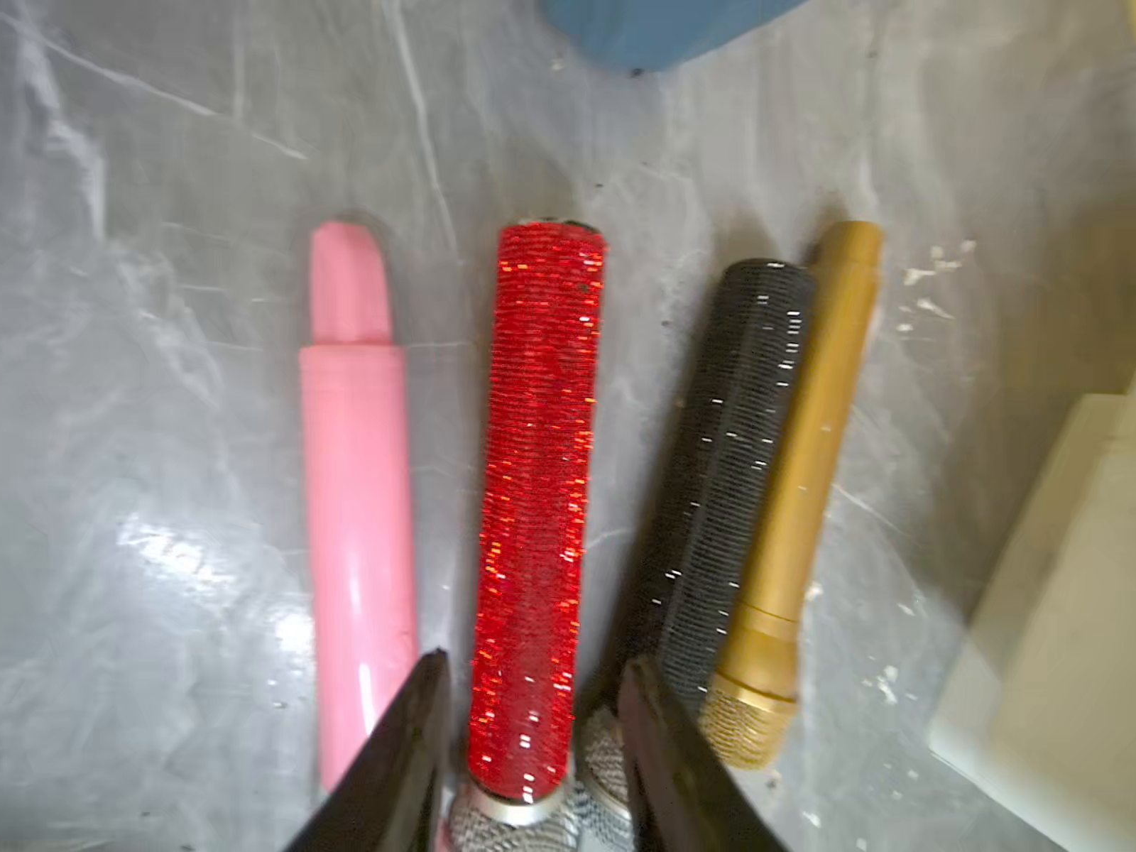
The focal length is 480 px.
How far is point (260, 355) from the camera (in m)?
0.16
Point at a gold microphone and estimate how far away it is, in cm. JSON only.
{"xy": [754, 687], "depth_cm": 19.8}
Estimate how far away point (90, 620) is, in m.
0.15
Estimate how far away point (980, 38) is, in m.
0.27
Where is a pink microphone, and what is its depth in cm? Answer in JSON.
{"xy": [351, 362], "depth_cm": 14.4}
